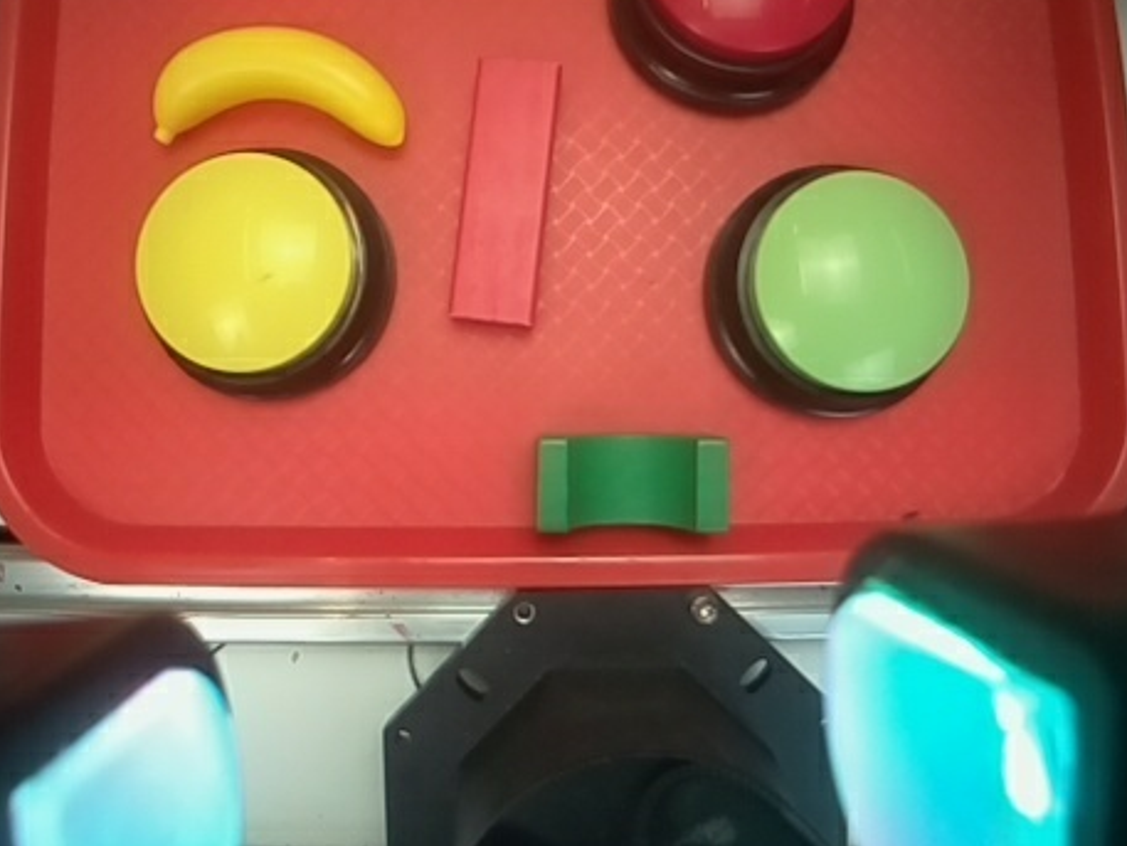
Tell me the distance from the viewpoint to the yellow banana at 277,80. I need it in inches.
10.8 in
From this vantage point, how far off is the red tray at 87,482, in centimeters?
27.9 cm
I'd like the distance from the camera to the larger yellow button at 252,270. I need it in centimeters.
24.7 cm
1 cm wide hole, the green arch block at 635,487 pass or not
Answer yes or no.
no
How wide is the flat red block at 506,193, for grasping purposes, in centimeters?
2.8 cm
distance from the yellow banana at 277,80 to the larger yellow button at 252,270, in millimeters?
73 mm
